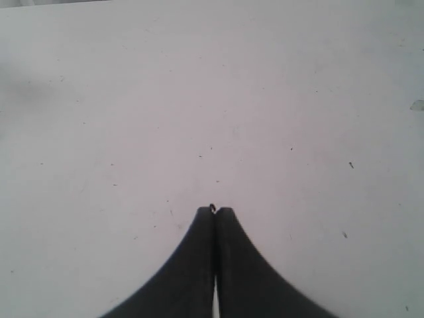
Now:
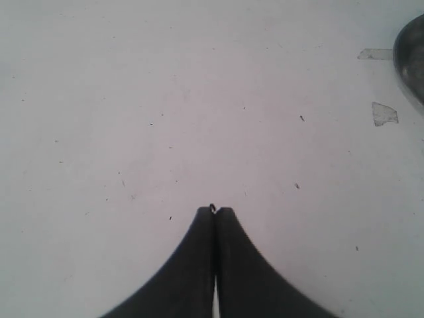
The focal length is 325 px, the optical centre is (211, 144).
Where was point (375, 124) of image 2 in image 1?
out of view
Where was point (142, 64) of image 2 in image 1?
[193, 98]
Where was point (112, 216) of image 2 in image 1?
[158, 243]
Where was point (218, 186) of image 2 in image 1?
[262, 225]
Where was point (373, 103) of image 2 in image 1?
out of view
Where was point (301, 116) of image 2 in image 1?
[350, 162]
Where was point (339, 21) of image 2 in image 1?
[390, 70]
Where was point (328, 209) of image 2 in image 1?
[376, 262]
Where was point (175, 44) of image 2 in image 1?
[226, 82]
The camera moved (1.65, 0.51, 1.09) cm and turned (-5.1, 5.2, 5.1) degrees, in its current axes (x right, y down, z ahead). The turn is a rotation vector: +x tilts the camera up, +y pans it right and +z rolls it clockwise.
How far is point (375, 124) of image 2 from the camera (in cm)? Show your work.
Match in image 1: out of view, so can't triangulate
Depth ≈ 28.9 cm
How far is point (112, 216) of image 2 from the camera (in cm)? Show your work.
Match in image 1: (158, 243)
Lens distortion: small
With the camera's turn undone = (158, 243) rotated by (5.1, -5.2, -5.1) degrees = (137, 219)
Shift in x = 137 − 112 = 25 px
Pixels from centre = 137 − 211 = -74 px
Depth = (focal length × move right − pixels from centre × move ahead) ÷ shift = (325 × 1.65 − (-74) × 1.09) ÷ 25 = (536.25 − (-80.66)) ÷ 25 = 616.91 ÷ 25 = 24.7 cm
